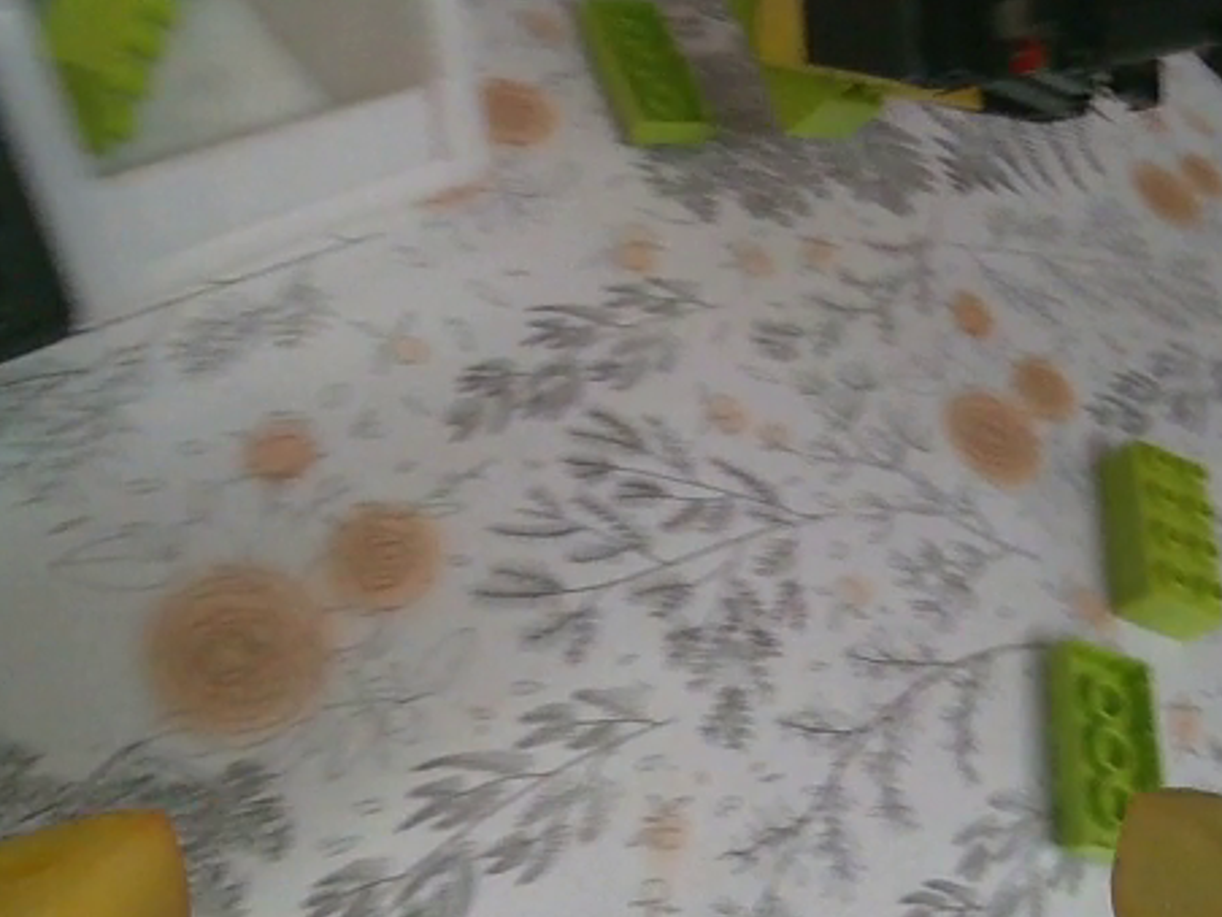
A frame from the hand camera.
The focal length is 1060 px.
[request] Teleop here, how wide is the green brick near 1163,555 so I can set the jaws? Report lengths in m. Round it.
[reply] Approximately 0.04 m
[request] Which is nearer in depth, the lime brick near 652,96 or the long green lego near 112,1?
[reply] The long green lego
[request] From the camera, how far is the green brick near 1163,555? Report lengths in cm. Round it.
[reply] Approximately 35 cm
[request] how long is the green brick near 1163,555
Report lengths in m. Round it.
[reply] Approximately 0.07 m
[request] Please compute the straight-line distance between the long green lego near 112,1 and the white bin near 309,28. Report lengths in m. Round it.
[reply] Approximately 0.06 m
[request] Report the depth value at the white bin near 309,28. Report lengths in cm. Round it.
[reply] Approximately 32 cm
